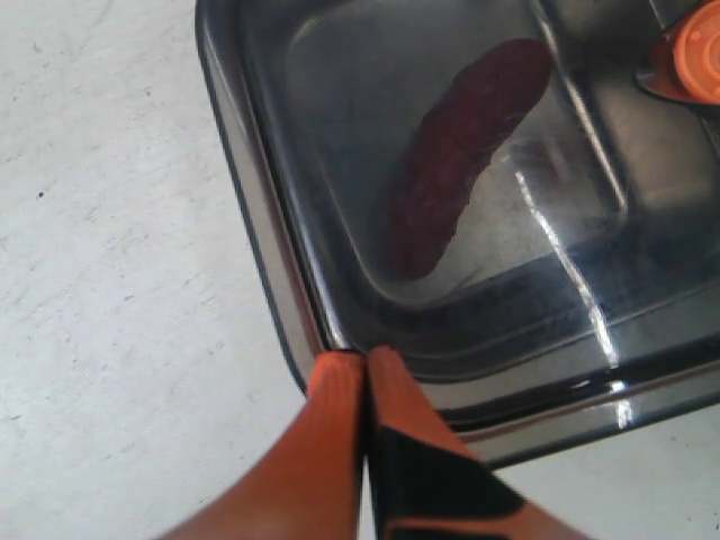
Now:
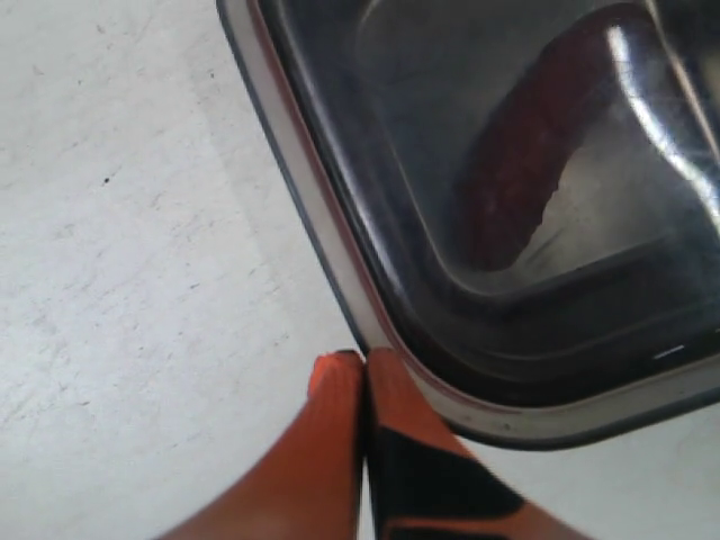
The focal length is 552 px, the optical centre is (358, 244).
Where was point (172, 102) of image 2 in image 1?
[108, 119]
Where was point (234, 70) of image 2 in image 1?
[170, 89]
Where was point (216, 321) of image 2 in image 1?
[151, 331]
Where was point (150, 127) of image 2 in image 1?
[85, 143]
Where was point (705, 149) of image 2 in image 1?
[602, 166]
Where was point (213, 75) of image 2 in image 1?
[149, 93]
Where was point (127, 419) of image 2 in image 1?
[59, 431]
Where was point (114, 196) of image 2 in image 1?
[48, 210]
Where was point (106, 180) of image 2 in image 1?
[40, 194]
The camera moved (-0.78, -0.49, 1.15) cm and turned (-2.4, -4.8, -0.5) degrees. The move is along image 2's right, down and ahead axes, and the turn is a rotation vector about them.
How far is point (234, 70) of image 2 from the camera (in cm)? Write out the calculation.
Match in image 1: (170, 89)
Lens distortion: small
With the camera's turn undone = (170, 89) rotated by (2.4, 4.8, 0.5) degrees = (220, 66)
Disparity in x = 220 - 234 = -14 px
Pixels from centre = 220 - 358 = -138 px
Depth = (focal length * move right - pixels from centre * move ahead) / disparity = (552 * (-0.78) - (-138) * 1.15) / (-14) = (-430.56 - (-158.7)) / (-14) = -271.86 / (-14) = 19.4 cm
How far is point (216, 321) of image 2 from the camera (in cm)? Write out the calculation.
Match in image 1: (151, 331)
Lens distortion: small
With the camera's turn undone = (151, 331) rotated by (2.4, 4.8, 0.5) degrees = (203, 304)
Disparity in y = 304 - 321 = -17 px
Pixels from centre = 304 - 244 = 60 px
Depth = (focal length * move down - pixels from centre * move ahead) / disparity = (552 * (-0.49) - 60 * 1.15) / (-17) = (-270.48 - 69) / (-17) = -339.48 / (-17) = 20.0 cm
